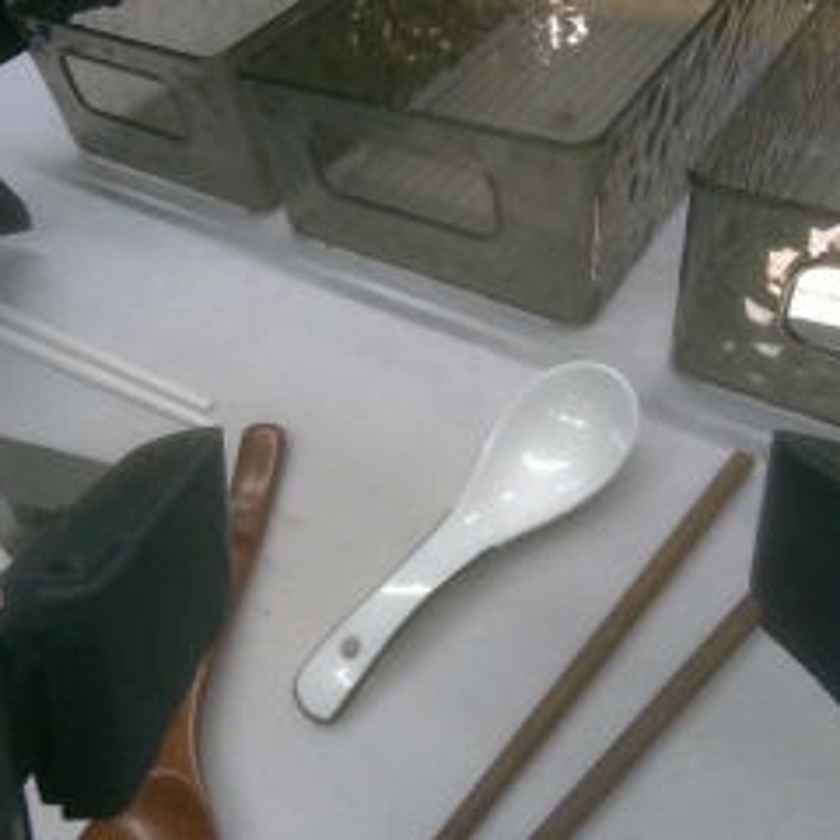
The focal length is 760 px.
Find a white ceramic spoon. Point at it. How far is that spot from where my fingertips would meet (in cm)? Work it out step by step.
Where the fingertips would meet: pixel (482, 465), depth: about 11.2 cm
White ceramic spoon: pixel (565, 428), depth: about 25.6 cm
Ahead = object depth - fingertip depth = 25.6 - 11.2 = 14.4 cm
Right of the fingertips: about 3.9 cm
Down from the fingertips: about -0.4 cm
Straight-line distance = sqrt(ahead^2 + right^2 + down^2) = sqrt(14.4^2 + 3.9^2 + (-0.4)^2) = 14.9 cm
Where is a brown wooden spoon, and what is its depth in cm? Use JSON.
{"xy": [162, 799], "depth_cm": 18.5}
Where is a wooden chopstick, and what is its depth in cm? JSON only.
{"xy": [554, 705], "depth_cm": 19.9}
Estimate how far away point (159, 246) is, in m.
0.358
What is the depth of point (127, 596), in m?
0.068
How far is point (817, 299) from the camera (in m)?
0.272
